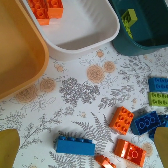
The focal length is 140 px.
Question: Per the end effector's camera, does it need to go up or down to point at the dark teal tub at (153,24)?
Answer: It's up.

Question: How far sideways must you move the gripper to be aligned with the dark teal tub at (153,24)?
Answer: Around 191 millimetres right.

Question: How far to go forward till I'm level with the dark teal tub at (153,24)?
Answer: 347 millimetres in the pointing direction.

